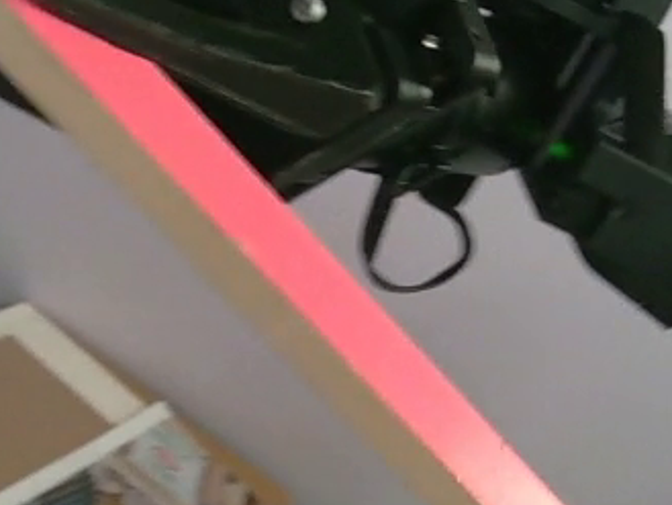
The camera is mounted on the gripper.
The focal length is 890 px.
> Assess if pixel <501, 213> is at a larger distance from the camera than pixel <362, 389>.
Yes
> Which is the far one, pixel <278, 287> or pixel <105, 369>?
pixel <105, 369>
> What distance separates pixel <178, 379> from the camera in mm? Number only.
829
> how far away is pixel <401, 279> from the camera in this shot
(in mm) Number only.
762
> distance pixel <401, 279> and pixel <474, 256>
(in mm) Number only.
65
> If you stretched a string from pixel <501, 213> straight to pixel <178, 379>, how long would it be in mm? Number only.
336
